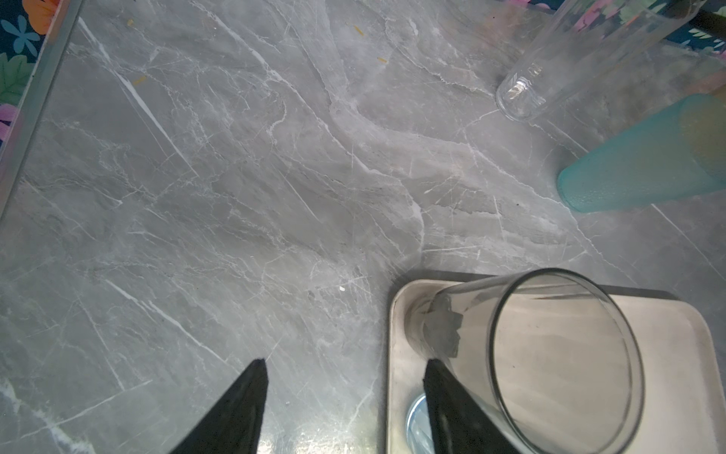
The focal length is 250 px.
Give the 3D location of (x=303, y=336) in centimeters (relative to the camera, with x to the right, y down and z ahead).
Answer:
(-4.3, 9.4, 23.9)

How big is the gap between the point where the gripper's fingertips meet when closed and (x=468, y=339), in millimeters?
78

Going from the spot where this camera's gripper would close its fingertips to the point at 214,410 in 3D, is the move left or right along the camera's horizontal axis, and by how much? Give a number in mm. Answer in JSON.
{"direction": "left", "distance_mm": 35}

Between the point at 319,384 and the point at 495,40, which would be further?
the point at 495,40

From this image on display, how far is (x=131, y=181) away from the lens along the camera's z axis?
0.243 metres

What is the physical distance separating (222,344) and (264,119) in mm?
214

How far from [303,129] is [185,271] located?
0.177 meters

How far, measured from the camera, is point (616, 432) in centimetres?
12.1

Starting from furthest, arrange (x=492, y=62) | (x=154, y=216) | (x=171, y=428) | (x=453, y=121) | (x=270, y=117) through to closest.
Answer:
(x=492, y=62) → (x=453, y=121) → (x=270, y=117) → (x=154, y=216) → (x=171, y=428)

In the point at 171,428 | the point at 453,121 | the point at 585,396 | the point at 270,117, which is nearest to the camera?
the point at 585,396

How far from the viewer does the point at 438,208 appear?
287 mm

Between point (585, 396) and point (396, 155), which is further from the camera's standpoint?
point (396, 155)

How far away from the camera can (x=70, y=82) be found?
25.3 cm

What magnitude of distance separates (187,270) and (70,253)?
0.099 metres

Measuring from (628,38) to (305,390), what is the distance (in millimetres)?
393

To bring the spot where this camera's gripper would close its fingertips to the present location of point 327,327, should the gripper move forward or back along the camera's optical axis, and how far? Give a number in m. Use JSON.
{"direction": "forward", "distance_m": 0.150}

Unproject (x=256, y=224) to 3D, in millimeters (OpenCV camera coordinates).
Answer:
(-91, -5, 253)

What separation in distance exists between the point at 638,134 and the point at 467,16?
25.0 centimetres

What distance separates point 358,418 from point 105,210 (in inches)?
11.55

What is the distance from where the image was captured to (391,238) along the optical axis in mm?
271

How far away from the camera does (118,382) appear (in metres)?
0.210

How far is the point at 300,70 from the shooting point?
29.6 cm

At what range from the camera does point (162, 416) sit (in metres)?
0.210

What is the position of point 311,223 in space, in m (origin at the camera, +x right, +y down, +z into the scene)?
(-0.039, -0.005, 0.261)

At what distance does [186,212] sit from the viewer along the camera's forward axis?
0.245 m

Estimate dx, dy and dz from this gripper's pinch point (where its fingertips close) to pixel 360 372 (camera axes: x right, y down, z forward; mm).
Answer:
(12, 75, 146)

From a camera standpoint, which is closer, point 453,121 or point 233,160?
point 233,160
